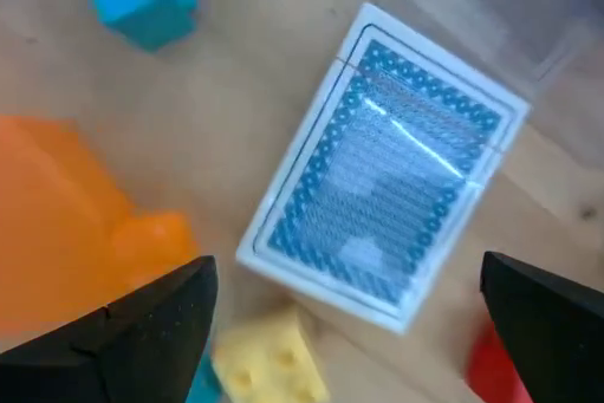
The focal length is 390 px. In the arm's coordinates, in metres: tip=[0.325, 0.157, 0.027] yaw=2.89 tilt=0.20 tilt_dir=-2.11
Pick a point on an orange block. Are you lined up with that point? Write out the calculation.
Orange block: at (41, 236)
Going straight down, the gripper lands at: (347, 249)
Offset right in the image ≈ -0.092 m
Offset up in the image ≈ 0.012 m
Image right, in the arm's axes = (cos(yaw), sin(yaw)) = (cos(2.89), sin(2.89)) = (-0.969, 0.249)
Image up, in the arm's axes = (-sin(yaw), cos(yaw)) = (-0.249, -0.969)
Move = offset right × image right + offset up × image up = -0.092 × (-0.969, 0.249) + 0.012 × (-0.249, -0.969) = (0.086, -0.035) m
Goal = tip + move = (0.325, 0.157) + (0.086, -0.035) = (0.411, 0.122) m
Length of the move = √(0.086² + (-0.035)²) = 0.093 m
Lined up (within 0.02 m)? 0.093 ≥ 0.02, so no
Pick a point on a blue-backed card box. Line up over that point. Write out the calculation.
Blue-backed card box: at (383, 194)
Going straight down, the gripper lands at: (347, 249)
Offset right in the image ≈ 0.012 m
Offset up in the image ≈ 0.020 m
Image right, in the arm's axes = (cos(yaw), sin(yaw)) = (cos(2.89), sin(2.89)) = (-0.969, 0.249)
Image up, in the arm's axes = (-sin(yaw), cos(yaw)) = (-0.249, -0.969)
Move = offset right × image right + offset up × image up = 0.012 × (-0.969, 0.249) + 0.020 × (-0.249, -0.969) = (-0.017, -0.016) m
Goal = tip + move = (0.325, 0.157) + (-0.017, -0.016) = (0.308, 0.141) m
Length of the move = √((-0.017)² + (-0.016)²) = 0.023 m
Lined up already (within 0.02 m)? 0.023 ≥ 0.02, so no
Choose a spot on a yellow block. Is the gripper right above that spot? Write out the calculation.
Yellow block: at (265, 372)
Going straight down, the gripper lands at: (347, 249)
Offset right in the image ≈ -0.030 m
Offset up in the image ≈ -0.042 m
Image right, in the arm's axes = (cos(yaw), sin(yaw)) = (cos(2.89), sin(2.89)) = (-0.969, 0.249)
Image up, in the arm's axes = (-sin(yaw), cos(yaw)) = (-0.249, -0.969)
Move = offset right × image right + offset up × image up = -0.030 × (-0.969, 0.249) + (-0.042) × (-0.249, -0.969) = (0.040, 0.033) m
Goal = tip + move = (0.325, 0.157) + (0.040, 0.033) = (0.365, 0.190) m
Length of the move = √(0.040² + 0.033²) = 0.052 m
Lined up (within 0.02 m)? 0.052 ≥ 0.02, so no
